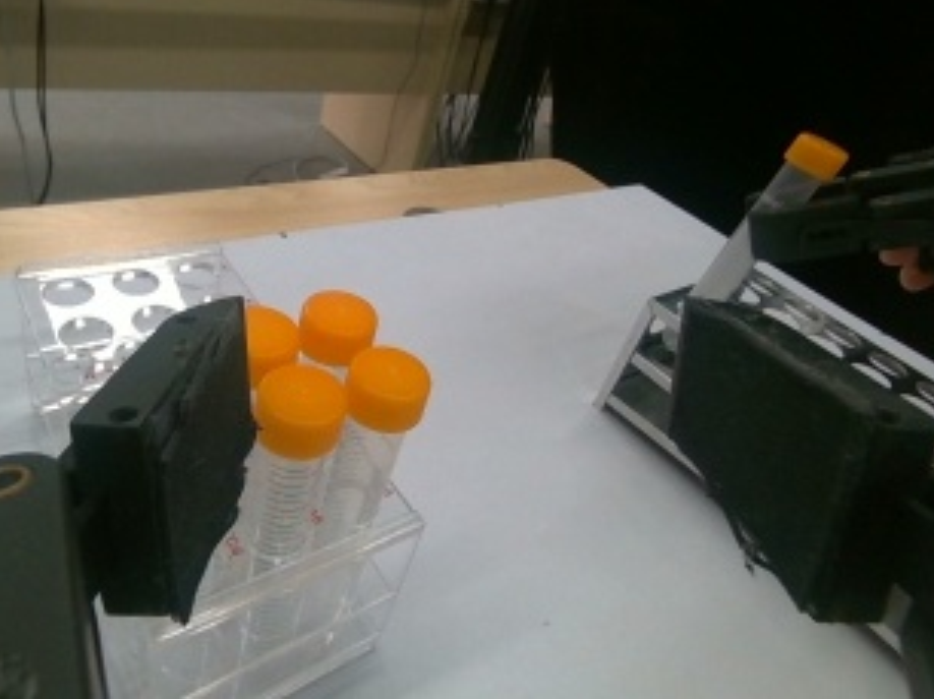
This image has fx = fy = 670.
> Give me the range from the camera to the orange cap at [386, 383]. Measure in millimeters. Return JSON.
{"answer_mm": 160}
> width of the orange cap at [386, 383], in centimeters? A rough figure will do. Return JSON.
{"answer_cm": 2}
